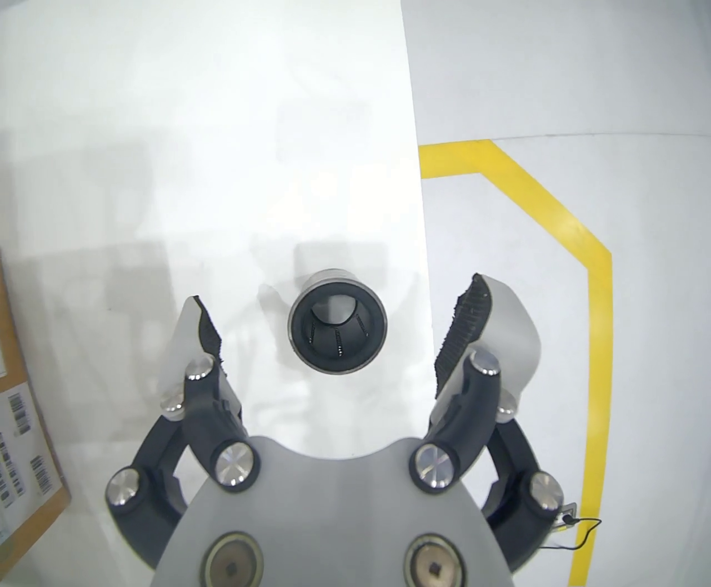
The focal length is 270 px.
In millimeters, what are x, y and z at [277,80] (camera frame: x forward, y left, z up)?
(178, 46, 139)

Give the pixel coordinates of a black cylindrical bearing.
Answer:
(336, 327)

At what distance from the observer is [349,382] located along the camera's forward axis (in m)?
0.21

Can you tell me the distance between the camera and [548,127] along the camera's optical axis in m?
0.75

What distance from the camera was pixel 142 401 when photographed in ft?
0.67

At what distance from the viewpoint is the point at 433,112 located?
73.8 centimetres

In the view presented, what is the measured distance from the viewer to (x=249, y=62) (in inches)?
6.93

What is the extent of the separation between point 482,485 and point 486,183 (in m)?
1.00

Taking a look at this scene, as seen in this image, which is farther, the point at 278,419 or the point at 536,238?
the point at 536,238

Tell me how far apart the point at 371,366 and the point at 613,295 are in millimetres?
1068

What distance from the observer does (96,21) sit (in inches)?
6.56

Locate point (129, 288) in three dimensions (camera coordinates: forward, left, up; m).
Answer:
(0.192, 0.159, -0.005)

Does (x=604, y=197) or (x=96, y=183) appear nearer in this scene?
(x=96, y=183)

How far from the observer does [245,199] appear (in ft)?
0.62

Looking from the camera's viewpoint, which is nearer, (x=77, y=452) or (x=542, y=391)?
(x=77, y=452)

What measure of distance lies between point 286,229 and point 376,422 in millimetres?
170

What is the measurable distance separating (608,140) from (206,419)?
122.6 cm

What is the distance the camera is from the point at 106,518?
0.21m
